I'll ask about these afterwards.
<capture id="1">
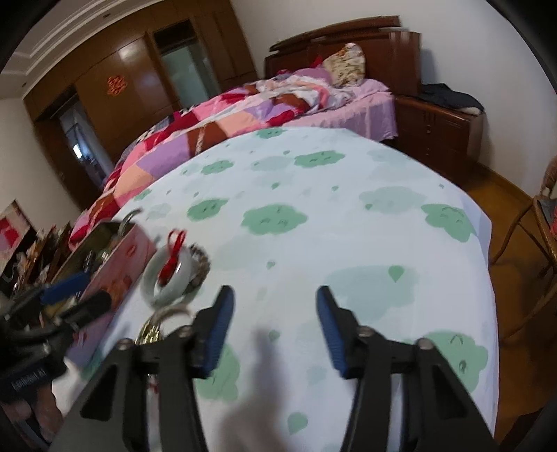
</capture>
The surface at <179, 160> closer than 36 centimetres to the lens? No
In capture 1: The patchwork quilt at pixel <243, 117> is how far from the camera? Roughly 89.6 centimetres
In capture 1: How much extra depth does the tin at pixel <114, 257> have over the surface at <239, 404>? Roughly 9.1 centimetres
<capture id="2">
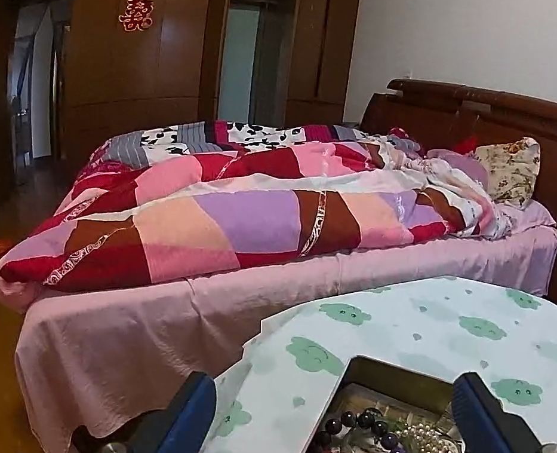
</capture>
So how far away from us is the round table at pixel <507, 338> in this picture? Roughly 40.2 centimetres
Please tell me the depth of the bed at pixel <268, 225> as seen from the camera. Roughly 89.2 centimetres
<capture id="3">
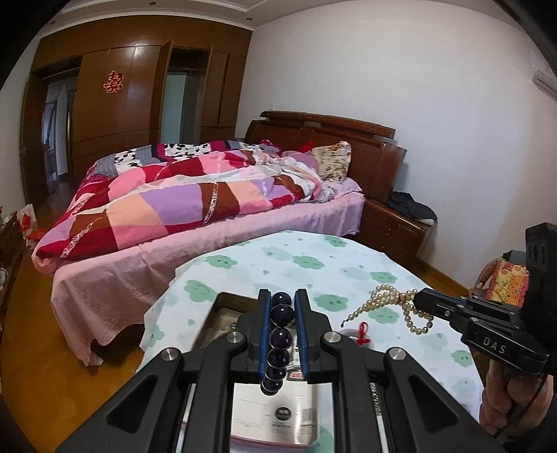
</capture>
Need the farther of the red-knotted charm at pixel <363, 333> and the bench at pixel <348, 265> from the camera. The bench
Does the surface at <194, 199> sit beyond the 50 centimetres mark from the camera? Yes
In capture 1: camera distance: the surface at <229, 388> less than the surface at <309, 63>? Yes
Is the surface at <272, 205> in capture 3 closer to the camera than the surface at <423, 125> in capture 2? Yes
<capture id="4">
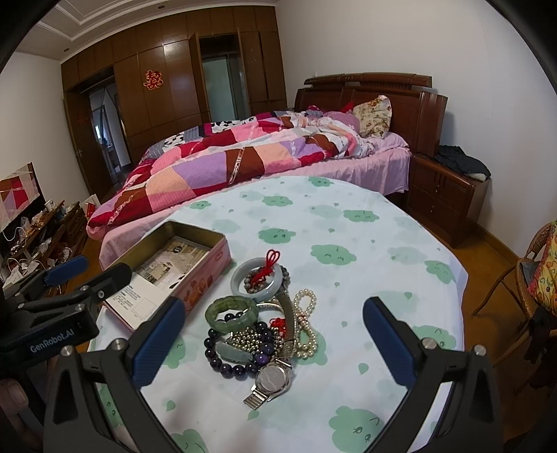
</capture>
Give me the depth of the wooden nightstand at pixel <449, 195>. Roughly 95.7 centimetres
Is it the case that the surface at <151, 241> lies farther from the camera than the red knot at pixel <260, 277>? Yes
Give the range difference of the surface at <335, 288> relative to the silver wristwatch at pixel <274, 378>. Roughly 9.9 centimetres
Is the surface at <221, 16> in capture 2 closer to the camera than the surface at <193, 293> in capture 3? No
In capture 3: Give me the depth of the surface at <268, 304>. Roughly 10.5 centimetres
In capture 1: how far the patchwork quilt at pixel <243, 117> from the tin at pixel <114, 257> Roughly 92.0 centimetres
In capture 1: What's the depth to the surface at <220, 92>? Roughly 259.5 centimetres
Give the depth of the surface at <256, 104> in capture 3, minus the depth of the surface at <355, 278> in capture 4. 244.3 centimetres
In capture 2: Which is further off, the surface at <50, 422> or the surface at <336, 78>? The surface at <336, 78>
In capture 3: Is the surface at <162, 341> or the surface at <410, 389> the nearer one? The surface at <410, 389>
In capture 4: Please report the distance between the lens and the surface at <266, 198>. Roughly 48.8 centimetres
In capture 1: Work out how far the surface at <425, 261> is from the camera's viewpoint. Roughly 12.6 centimetres
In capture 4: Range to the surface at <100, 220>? Roughly 76.6 centimetres
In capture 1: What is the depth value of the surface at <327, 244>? Roughly 17.4 centimetres
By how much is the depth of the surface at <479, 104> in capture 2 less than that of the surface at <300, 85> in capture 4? 65.3 centimetres
